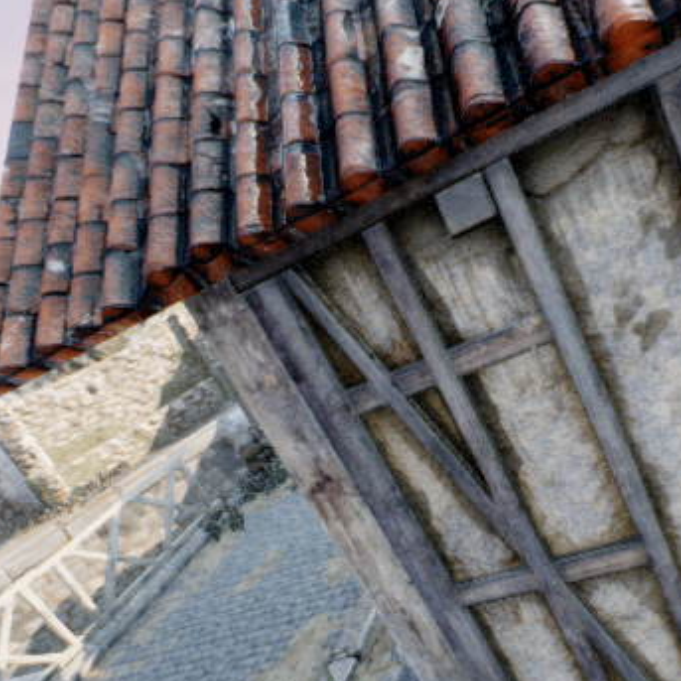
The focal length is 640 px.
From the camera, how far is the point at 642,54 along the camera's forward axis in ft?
4.93

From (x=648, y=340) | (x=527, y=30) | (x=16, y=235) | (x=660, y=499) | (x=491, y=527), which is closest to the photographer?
(x=527, y=30)

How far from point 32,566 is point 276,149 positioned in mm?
15876

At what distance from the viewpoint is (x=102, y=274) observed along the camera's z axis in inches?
95.3

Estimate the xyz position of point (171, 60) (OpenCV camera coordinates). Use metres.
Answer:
(-0.59, -1.01, 2.66)

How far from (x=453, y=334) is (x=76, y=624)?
1645 cm

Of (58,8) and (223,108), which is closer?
(223,108)

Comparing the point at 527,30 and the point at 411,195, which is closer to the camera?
the point at 527,30

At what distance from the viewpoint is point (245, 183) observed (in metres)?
2.04

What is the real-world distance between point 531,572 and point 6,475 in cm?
1959

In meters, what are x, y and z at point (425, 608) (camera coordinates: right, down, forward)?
(0.34, 1.07, 2.40)

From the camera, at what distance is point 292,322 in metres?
2.17

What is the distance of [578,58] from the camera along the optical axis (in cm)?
153

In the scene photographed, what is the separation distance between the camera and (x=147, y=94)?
2.73 metres

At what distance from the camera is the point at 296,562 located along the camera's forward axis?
713 cm

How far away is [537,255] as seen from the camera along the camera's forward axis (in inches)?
70.9

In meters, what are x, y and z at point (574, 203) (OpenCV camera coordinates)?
(0.66, -0.38, 1.75)

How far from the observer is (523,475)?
2.07m

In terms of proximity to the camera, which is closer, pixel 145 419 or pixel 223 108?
pixel 223 108

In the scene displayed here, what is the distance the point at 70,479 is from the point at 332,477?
18018mm

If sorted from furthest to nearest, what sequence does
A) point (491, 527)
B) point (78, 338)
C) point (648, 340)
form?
1. point (78, 338)
2. point (491, 527)
3. point (648, 340)

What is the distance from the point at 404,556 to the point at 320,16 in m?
1.88

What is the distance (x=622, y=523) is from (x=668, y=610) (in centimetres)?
41
